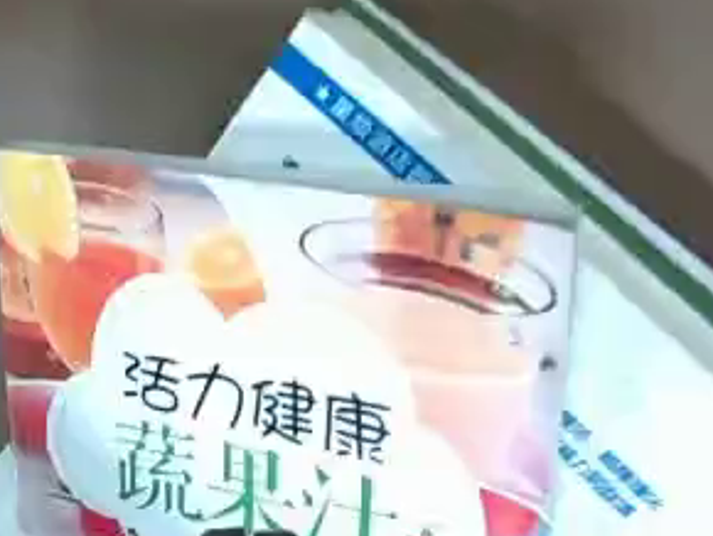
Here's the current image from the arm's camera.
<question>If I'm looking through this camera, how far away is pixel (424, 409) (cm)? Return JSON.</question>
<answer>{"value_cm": 23.1}</answer>
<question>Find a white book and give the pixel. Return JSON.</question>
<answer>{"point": [674, 409]}</answer>
